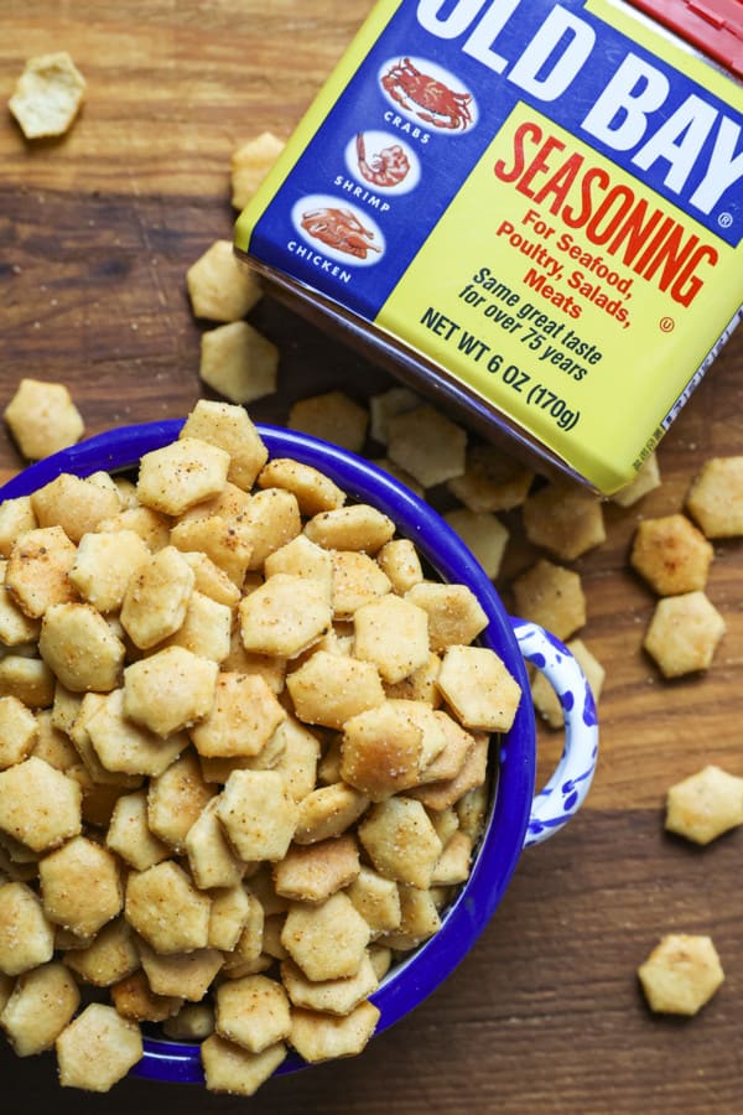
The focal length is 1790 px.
grip width for the broken cracker piece: 1.5 cm
the scattered cracker located at (681, 974) width: 1.5 cm
